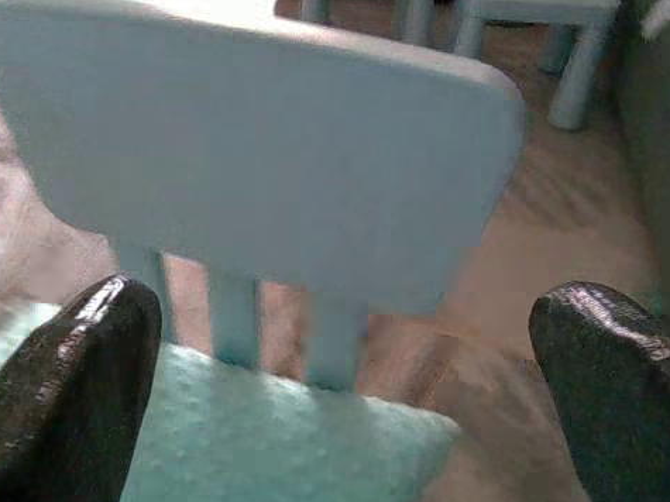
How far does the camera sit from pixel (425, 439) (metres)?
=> around 0.450 m
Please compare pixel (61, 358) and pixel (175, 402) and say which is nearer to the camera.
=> pixel (61, 358)
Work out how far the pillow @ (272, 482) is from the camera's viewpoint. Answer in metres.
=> around 0.405 m
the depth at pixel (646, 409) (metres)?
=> around 0.073 m
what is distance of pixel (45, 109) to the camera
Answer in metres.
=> around 0.376 m
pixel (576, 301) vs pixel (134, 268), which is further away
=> pixel (134, 268)
